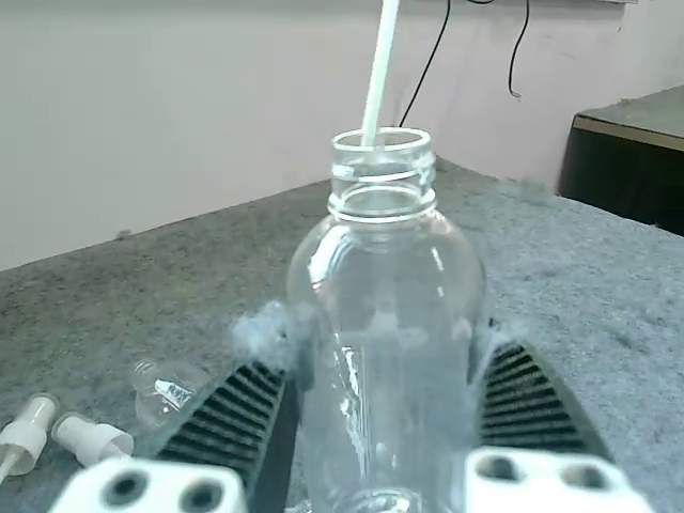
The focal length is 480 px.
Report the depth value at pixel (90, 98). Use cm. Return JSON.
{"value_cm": 41.2}
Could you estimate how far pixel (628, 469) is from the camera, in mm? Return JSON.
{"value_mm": 268}
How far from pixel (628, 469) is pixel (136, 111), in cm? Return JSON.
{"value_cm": 46.1}
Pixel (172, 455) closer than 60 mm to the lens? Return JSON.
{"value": false}
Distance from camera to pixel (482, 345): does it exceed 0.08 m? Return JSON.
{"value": true}
